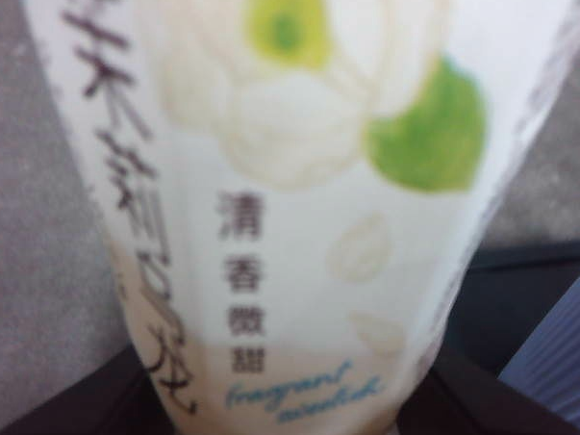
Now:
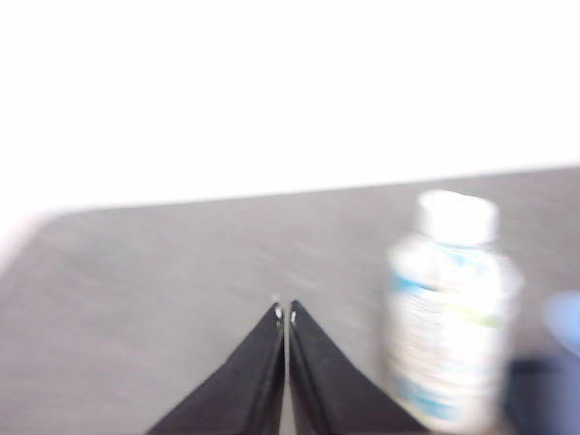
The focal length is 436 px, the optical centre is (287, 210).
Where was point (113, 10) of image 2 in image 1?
out of view
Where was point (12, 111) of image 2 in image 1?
out of view
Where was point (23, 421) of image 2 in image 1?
out of view
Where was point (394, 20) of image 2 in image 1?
out of view
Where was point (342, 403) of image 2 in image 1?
on the gripper
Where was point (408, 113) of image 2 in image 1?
out of view
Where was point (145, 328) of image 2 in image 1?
out of view
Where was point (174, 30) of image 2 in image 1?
out of view
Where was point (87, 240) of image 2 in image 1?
out of view
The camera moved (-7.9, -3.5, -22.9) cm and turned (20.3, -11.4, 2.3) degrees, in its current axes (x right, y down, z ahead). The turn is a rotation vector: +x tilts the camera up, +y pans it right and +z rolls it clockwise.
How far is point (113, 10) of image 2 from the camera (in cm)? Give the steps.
Same point in image 1: out of view, so can't triangulate
Depth by eye ≈ 58.5 cm
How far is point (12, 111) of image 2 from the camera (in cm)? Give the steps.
Same point in image 1: out of view, so can't triangulate
Depth by eye ≈ 63.9 cm
